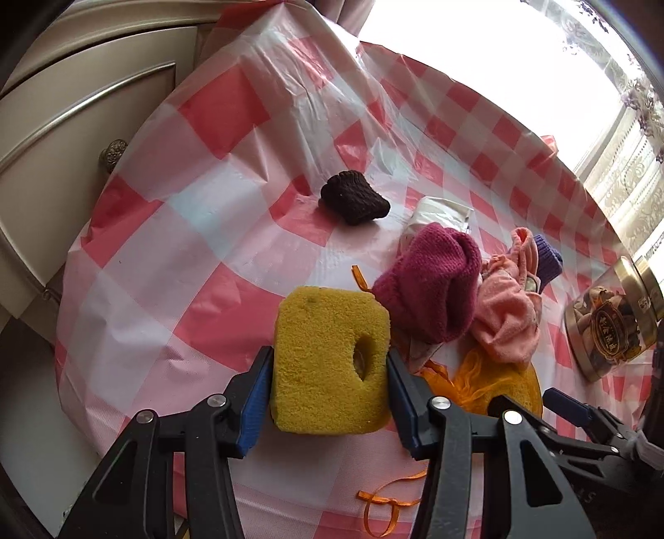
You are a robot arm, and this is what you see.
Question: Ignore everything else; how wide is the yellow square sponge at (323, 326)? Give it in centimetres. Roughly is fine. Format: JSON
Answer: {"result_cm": 5}

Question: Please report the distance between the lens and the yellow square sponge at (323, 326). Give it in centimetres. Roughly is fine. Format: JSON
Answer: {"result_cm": 11}

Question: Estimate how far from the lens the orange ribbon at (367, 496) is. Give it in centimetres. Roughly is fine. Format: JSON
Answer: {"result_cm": 10}

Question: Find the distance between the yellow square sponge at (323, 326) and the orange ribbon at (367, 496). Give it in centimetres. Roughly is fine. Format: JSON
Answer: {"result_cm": 10}

